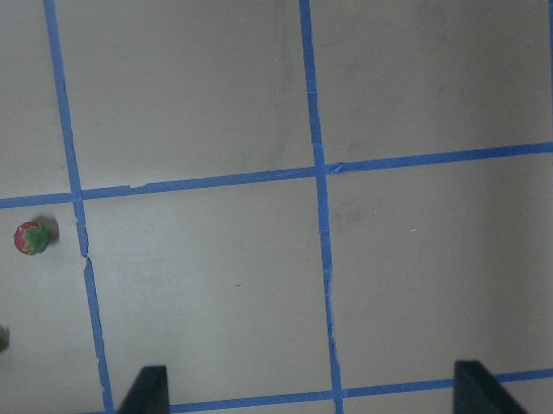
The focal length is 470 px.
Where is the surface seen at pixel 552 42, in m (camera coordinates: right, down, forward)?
(0.266, -0.158, 0.452)

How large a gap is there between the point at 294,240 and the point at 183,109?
0.171 meters

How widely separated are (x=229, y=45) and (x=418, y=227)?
0.848ft

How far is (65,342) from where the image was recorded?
48.9 cm

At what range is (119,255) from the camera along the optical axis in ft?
1.565

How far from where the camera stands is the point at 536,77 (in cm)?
45.6

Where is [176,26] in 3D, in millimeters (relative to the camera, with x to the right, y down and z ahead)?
(-96, -173, 447)

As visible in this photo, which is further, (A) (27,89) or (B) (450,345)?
(B) (450,345)

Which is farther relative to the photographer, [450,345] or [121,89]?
[450,345]

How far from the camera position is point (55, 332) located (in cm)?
48.8

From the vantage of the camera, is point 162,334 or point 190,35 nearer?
point 190,35

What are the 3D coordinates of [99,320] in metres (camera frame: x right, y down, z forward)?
(-0.184, 0.118, 0.486)

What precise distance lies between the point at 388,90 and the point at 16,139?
0.369m

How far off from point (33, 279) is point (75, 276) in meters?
0.043

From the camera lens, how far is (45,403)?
0.498 m

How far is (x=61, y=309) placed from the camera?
0.484 metres

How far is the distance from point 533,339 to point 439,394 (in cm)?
11.4

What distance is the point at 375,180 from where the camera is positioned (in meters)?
0.469

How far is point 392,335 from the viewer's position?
491 millimetres

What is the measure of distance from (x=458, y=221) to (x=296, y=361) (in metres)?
0.221

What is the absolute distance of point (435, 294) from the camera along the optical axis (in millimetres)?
486
